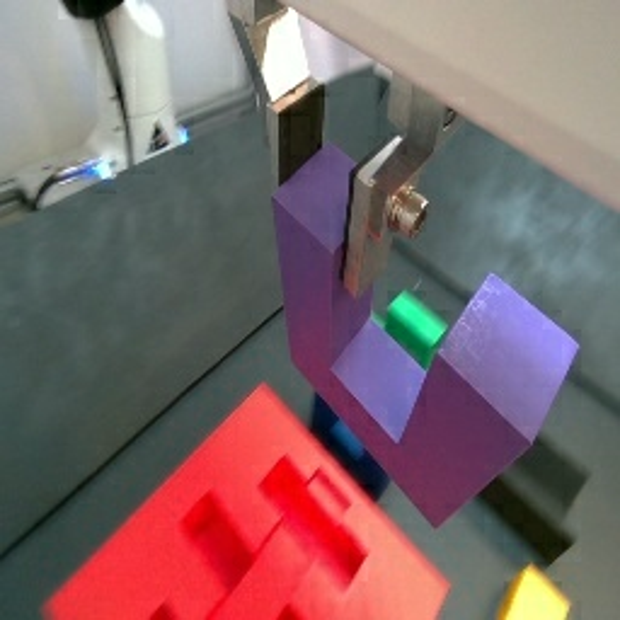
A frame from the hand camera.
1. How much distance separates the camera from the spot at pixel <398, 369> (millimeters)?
178 mm
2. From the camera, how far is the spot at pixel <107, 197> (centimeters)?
42.1 cm
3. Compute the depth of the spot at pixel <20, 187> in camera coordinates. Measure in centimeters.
68.3 cm
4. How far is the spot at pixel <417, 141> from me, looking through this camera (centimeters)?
10.2 cm
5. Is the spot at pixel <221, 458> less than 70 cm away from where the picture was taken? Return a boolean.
True
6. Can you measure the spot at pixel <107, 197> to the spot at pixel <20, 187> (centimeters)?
40.1 cm
